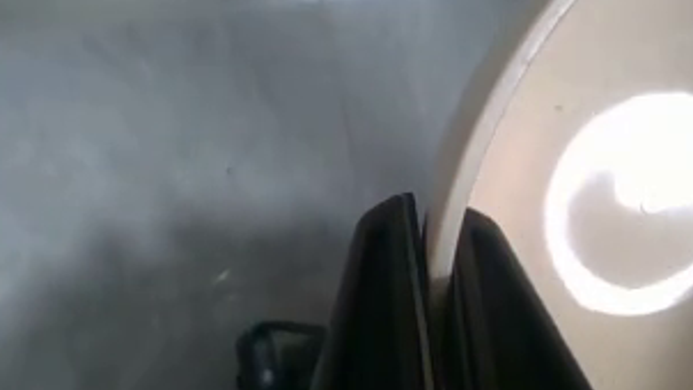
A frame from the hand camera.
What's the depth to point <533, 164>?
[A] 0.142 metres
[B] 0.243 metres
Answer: [A]
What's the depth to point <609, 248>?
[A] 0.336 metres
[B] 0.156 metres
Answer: [B]
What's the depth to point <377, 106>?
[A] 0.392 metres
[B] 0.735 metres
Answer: [B]
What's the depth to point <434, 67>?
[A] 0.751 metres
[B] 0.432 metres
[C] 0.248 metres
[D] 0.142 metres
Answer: [A]
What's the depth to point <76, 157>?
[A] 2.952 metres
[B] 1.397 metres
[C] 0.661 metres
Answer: [C]
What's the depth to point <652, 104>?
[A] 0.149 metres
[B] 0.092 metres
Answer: [A]
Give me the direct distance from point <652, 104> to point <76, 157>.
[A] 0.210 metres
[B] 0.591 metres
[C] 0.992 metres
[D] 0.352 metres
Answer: [B]
